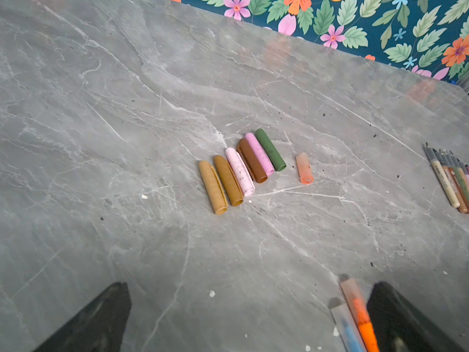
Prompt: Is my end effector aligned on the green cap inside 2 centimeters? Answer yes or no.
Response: no

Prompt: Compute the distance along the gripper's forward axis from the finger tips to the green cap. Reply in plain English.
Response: Approx. 23.2 centimeters.

